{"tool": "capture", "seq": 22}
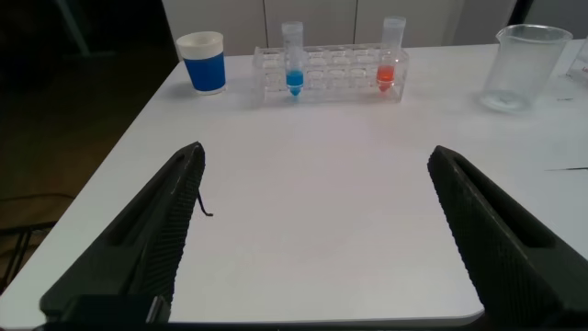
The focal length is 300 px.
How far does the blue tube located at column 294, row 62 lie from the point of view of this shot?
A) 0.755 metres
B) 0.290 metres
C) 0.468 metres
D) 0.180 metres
C
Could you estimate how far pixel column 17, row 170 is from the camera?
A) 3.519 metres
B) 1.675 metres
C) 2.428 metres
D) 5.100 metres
B
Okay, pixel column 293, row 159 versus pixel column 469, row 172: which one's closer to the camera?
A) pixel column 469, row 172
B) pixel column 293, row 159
A
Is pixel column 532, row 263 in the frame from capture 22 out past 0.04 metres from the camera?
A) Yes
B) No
A
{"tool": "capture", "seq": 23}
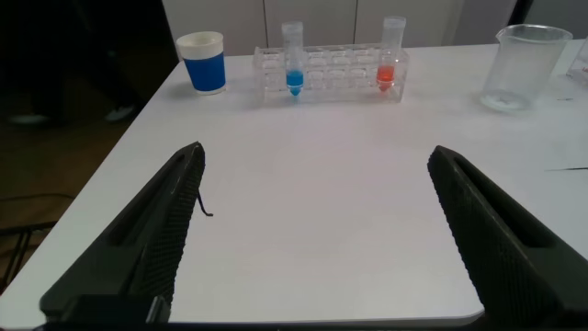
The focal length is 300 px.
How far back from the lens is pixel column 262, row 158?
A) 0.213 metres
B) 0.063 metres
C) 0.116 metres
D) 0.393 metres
D
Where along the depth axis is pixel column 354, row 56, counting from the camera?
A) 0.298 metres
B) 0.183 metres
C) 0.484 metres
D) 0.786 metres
C
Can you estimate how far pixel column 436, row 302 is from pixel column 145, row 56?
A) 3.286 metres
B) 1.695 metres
A
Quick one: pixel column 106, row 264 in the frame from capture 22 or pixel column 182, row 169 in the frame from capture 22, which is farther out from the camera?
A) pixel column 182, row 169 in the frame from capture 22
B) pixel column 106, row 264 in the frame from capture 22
A
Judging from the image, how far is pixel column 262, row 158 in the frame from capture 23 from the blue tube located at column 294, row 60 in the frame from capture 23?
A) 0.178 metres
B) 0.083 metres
A
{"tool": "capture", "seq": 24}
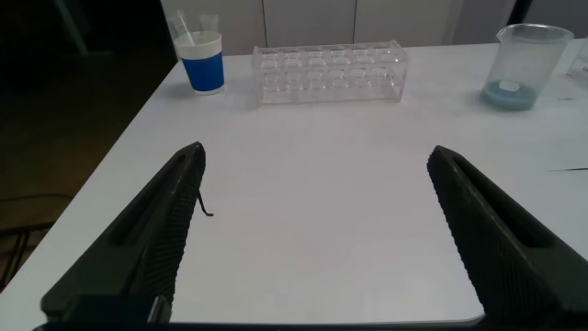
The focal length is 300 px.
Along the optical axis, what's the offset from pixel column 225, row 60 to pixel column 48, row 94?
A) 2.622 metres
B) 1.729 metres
B
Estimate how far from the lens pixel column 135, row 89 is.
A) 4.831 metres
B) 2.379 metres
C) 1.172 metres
B
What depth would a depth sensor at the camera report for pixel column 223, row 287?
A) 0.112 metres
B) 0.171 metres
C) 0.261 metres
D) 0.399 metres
C
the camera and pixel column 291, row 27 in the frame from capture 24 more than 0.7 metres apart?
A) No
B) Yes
B
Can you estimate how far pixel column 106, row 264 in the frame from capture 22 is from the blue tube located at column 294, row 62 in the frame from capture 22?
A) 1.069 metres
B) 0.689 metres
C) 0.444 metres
C
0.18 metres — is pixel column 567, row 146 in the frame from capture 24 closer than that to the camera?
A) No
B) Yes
A
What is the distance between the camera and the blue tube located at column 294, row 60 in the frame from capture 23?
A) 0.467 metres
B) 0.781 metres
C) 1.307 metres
A
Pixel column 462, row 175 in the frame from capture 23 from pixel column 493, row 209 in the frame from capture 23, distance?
0.014 metres
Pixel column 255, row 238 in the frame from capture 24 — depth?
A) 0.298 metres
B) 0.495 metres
A
